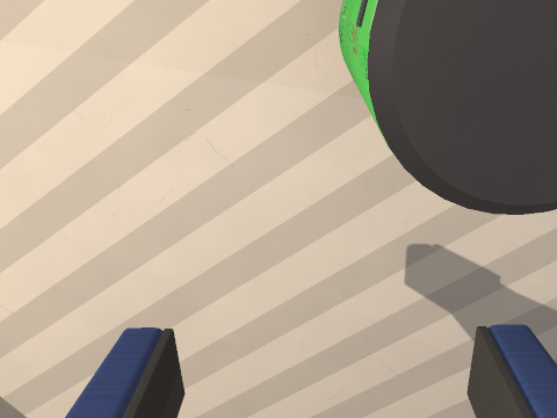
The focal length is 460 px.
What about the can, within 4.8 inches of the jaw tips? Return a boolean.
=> True
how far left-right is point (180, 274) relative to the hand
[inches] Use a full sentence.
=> The left-right offset of point (180, 274) with respect to the end effector is 2.9 inches left.
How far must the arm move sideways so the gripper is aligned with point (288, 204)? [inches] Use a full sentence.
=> In the left-right direction, point (288, 204) is displaced from the claw by 0.6 inches left.
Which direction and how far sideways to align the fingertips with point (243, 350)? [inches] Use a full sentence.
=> The lateral shift required before the jaws line up with point (243, 350) is 1.7 inches left.
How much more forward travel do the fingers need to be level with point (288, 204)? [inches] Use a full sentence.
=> Ignoring sideways offset, point (288, 204) is ahead of the fingertips along the approach axis by 5.1 inches.
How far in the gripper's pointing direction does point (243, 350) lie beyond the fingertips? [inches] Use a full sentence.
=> Measured along the approach axis, the fingertips are short of point (243, 350) by 5.1 inches.
